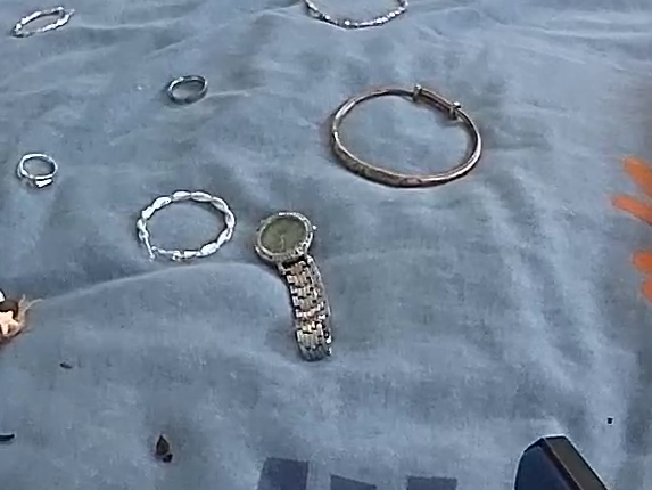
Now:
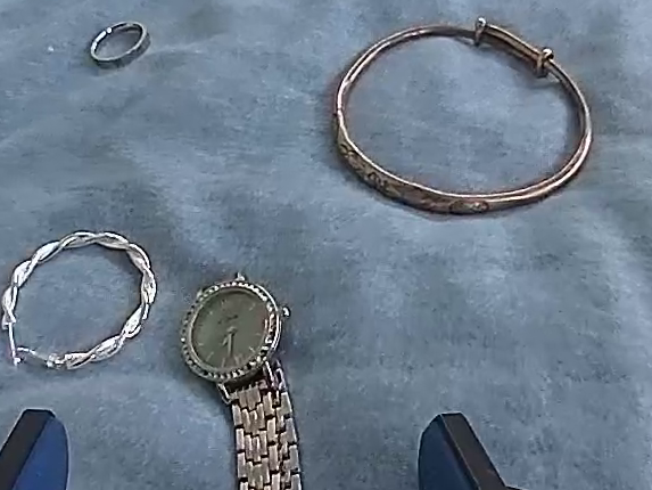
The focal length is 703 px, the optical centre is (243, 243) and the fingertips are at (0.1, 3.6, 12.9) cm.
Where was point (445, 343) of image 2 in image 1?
[400, 239]
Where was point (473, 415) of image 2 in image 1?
[418, 268]
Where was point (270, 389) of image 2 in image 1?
[307, 265]
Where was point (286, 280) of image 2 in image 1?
[311, 214]
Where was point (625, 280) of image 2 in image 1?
[496, 211]
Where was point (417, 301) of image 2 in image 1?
[384, 221]
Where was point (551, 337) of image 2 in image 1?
[456, 235]
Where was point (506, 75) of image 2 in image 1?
[431, 117]
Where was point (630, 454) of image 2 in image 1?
[501, 283]
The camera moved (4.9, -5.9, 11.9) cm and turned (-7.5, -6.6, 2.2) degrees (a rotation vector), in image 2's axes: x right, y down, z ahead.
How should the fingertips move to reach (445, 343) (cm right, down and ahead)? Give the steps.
Same point in image 1: (400, 239)
Lens distortion: small
With the camera's turn undone = (400, 239) rotated by (7.5, 6.6, -2.2) degrees = (488, 137)
Parallax in y = 137 - 343 = -206 px
Pixels from centre = 137 - 243 = -106 px
Depth = (focal length · move down - pixels from centre · move ahead) / parallax = (703 · (-5.9) - (-106) · 11.9) / (-206) = (-4147.7 - (-1261.4)) / (-206) = -2886.3 / (-206) = 14.0 cm
Right of the camera ≈ 4.2 cm
Down from the camera ≈ 2.1 cm
From the fingertips = (right, down, depth) - fingertips = (4.2, 2.1, 14.0) - (0.1, 3.6, 12.9) = (4.1, -1.5, 1.1) cm
Would the fingertips close on that exact spot? maybe
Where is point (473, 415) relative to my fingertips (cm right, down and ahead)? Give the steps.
Same point in image 1: (418, 268)
Lens distortion: significant, but it mostly cancels in the depth
With the camera's turn undone = (418, 268) rotated by (7.5, 6.6, -2.2) degrees = (507, 166)
Parallax in y = 166 - 415 = -249 px
Pixels from centre = 166 - 243 = -77 px
Depth = (focal length · move down - pixels from centre · move ahead) / parallax = (703 · (-5.9) - (-77) · 11.9) / (-249) = (-4147.7 - (-916.3)) / (-249) = -3231.4 / (-249) = 13.0 cm
Right of the camera ≈ 4.5 cm
Down from the camera ≈ 3.4 cm
From the fingertips = (right, down, depth) - fingertips = (4.5, 3.4, 13.0) - (0.1, 3.6, 12.9) = (4.4, -0.2, 0.1) cm
Would the fingertips close on that exact spot? maybe
